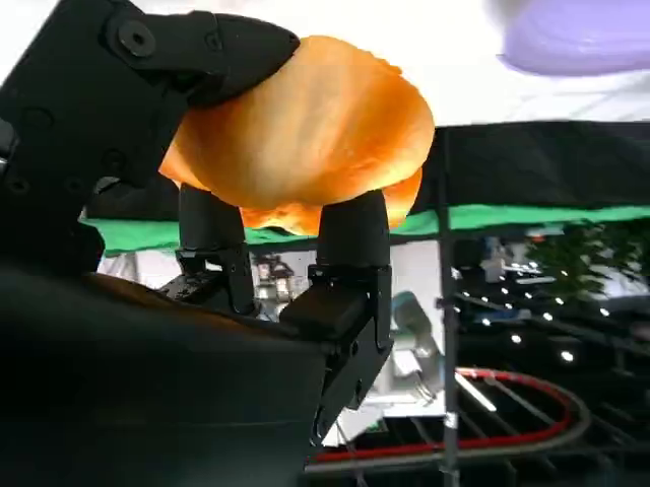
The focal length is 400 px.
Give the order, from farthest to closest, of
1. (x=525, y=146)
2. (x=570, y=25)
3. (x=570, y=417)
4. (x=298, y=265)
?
1. (x=570, y=417)
2. (x=298, y=265)
3. (x=525, y=146)
4. (x=570, y=25)

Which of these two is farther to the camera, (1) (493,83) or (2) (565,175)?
(2) (565,175)

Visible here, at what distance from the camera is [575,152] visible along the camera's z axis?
31.54 inches

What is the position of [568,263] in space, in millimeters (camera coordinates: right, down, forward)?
(2424, 163, 3947)

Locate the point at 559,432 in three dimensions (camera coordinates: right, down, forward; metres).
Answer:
(2.429, 1.939, 4.097)

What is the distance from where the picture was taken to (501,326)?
578.6 centimetres

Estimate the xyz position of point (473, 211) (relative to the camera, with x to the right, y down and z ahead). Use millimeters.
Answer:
(297, -71, 798)

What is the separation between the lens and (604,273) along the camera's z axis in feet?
12.699

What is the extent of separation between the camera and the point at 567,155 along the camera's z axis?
2.628ft

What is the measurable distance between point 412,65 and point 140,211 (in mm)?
606

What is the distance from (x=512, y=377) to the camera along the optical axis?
5.487m

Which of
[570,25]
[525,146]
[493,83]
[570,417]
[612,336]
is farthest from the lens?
[612,336]

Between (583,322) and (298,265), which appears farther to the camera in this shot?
(583,322)

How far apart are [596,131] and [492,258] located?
4.900 m

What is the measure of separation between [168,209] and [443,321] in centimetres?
55.9

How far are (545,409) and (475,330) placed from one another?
1417mm

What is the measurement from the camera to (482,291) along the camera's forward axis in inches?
221.00

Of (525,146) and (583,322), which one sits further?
(583,322)

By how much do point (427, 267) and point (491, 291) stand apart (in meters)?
4.566

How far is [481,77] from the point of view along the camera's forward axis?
1.049 feet

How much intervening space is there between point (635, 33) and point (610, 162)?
0.672m

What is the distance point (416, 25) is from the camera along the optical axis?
0.761ft

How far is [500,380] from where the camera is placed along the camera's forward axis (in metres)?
5.604
